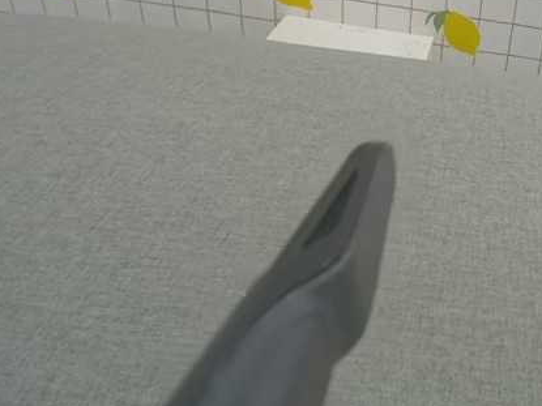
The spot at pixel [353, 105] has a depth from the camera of 35.3 centimetres.
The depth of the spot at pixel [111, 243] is 28.0 centimetres.
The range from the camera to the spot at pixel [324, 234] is 9.2 centimetres.
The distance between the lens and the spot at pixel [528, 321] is 22.4 centimetres.
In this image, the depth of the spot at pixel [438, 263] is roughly 25.1 centimetres.
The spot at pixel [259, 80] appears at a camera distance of 38.0 centimetres.
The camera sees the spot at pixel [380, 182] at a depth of 10.0 centimetres.
